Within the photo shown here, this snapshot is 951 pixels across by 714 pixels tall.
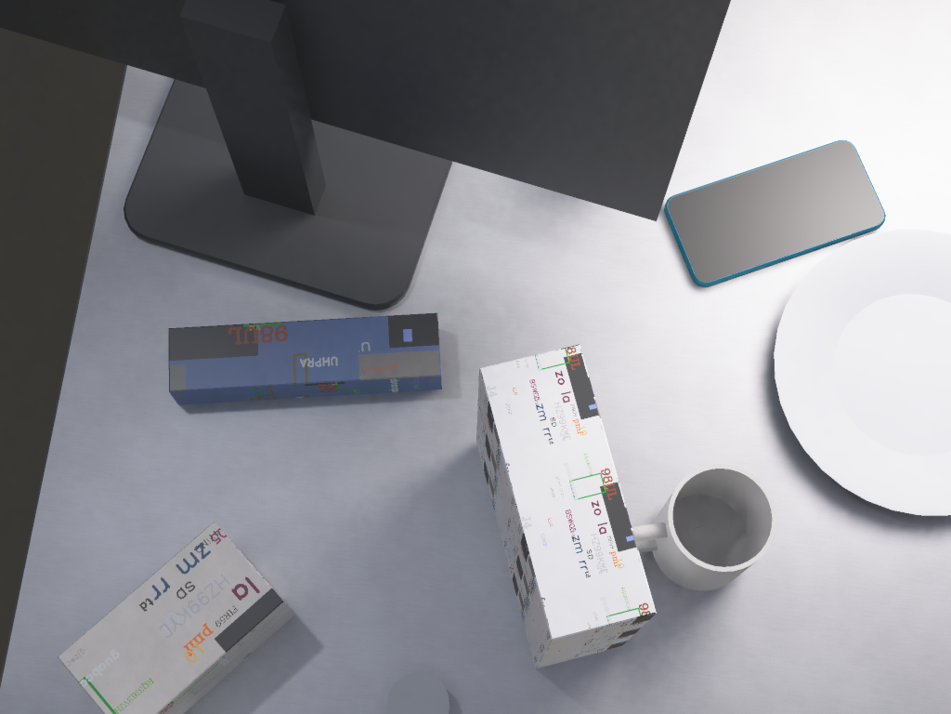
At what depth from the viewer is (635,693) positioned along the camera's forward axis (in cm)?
105.3

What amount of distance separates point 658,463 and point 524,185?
9.10 inches

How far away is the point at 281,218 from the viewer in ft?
3.721

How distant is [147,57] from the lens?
3.350 ft

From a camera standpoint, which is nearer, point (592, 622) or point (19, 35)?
point (592, 622)

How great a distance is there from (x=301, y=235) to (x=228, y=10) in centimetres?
27.3

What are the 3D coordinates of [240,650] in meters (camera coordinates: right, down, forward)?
(-0.155, 0.193, 1.017)

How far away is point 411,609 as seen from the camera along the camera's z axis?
1067 millimetres

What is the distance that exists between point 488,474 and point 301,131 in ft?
0.855

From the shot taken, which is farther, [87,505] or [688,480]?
[87,505]

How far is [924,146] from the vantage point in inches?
45.87

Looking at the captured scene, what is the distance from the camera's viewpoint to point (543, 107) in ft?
2.978

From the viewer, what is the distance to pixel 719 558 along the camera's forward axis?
3.524 feet

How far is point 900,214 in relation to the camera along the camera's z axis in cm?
115.0

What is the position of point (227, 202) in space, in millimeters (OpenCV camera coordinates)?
(-182, -114, 1137)

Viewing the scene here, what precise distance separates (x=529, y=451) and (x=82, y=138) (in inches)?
44.60

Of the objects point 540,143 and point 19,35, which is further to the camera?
point 19,35

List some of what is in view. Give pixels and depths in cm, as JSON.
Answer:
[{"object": "monitor", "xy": [397, 83], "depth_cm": 93.9}, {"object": "box", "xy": [559, 507], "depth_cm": 88.6}]
